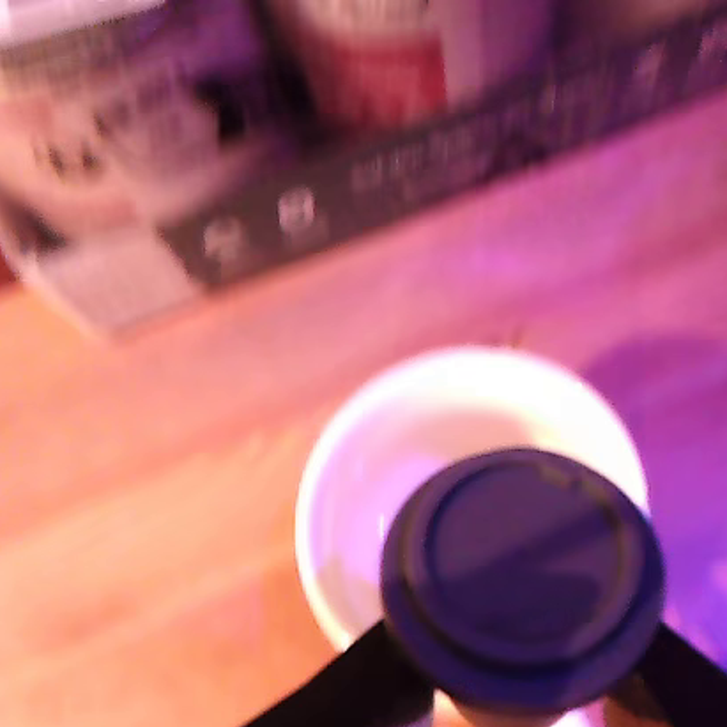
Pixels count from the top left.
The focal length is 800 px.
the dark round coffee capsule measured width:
0.031 meters
